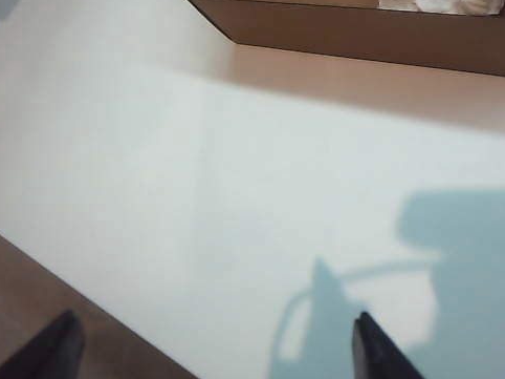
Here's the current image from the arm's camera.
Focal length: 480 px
* **jaw tips to the paper box @ column 373, row 29 forward along the gripper's axis:** 177 millimetres
* **alignment offset from the tool axis to the paper box @ column 373, row 29:** right: 62 millimetres / up: 4 millimetres
